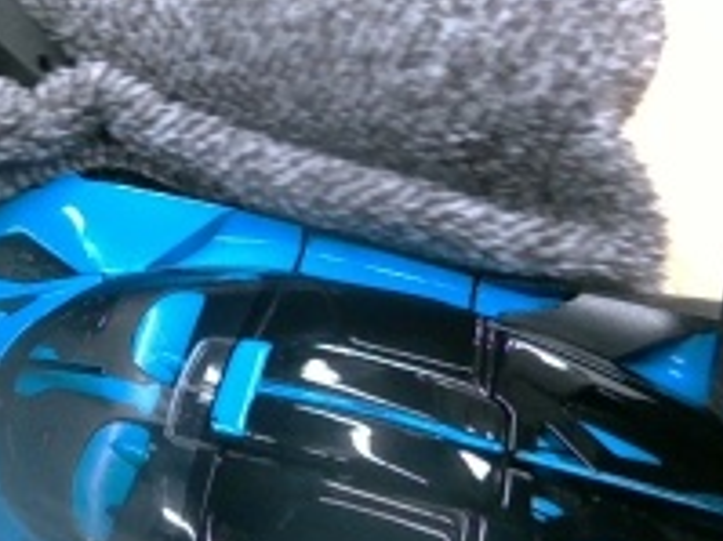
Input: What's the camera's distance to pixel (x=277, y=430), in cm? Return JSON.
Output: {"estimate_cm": 8.4}
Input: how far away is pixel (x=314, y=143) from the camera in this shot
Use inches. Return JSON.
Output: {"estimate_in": 4.3}
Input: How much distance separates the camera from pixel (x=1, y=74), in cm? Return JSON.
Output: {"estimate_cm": 10.9}
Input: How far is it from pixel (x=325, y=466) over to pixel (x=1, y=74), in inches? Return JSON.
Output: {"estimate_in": 2.9}
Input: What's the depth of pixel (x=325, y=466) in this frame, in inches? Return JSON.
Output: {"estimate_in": 3.2}
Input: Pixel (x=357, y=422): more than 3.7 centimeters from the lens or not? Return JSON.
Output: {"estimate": true}
